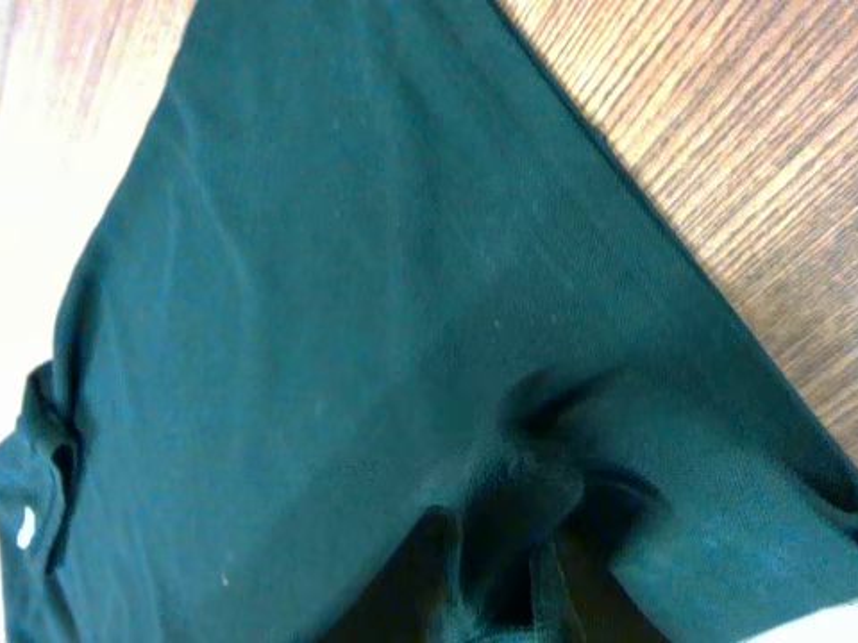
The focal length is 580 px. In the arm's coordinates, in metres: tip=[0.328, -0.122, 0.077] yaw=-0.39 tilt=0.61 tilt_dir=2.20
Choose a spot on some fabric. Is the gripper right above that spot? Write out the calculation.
Fabric: pixel (399, 331)
Spot straight below the gripper: (647, 411)
Gap right in the image: about -0.097 m
Gap up in the image: about 0.014 m
Image right, in the arm's axes = (cos(yaw), sin(yaw)) = (cos(-0.39), sin(-0.39)) = (0.925, -0.380)
Image up, in the arm's axes = (-sin(yaw), cos(yaw)) = (0.380, 0.925)
Move = gap right * image right + gap up * image up = -0.097 * (0.925, -0.380) + 0.014 * (0.380, 0.925) = (-0.084, 0.050) m
Goal = tip + move = (0.328, -0.122) + (-0.084, 0.050) = (0.244, -0.072) m
Distance to move = sqrt((-0.084)^2 + 0.050^2) = 0.098 m
Lined up (within 0.02 m)? 0.098 >= 0.02, so no
